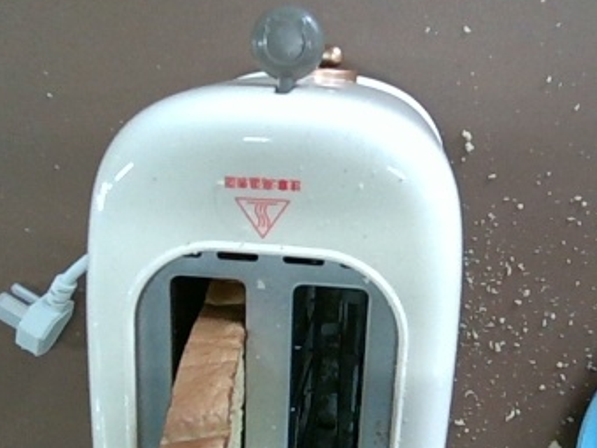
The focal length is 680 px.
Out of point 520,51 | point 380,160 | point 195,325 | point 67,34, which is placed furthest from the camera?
point 67,34

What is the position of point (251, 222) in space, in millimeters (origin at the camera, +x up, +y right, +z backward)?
(0, -14, -218)

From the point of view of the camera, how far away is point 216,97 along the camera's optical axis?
22.2 centimetres

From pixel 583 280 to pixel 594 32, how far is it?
0.441 feet

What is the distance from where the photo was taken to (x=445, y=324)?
0.225 meters

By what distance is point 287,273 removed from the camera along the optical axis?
0.225m

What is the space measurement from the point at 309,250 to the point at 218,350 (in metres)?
0.043

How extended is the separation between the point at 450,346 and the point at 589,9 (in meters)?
0.211

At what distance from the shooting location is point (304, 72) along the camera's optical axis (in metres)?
0.230

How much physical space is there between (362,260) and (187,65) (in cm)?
19.6

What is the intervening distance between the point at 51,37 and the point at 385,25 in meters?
0.174

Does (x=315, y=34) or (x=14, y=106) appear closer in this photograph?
(x=315, y=34)

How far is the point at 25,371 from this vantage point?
423 millimetres

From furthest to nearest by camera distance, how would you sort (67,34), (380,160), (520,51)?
(67,34) → (520,51) → (380,160)

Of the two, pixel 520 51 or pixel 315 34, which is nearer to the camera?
pixel 315 34

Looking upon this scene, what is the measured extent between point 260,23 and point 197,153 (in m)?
0.050

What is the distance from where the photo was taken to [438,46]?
0.352 metres

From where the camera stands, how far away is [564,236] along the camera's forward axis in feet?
1.200

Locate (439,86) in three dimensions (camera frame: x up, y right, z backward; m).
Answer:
(0.072, 0.075, -0.357)

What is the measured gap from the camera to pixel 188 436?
0.187 m

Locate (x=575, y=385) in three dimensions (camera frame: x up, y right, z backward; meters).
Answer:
(-0.096, 0.165, -0.385)

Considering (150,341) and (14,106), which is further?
(14,106)

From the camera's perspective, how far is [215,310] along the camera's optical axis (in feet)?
0.793
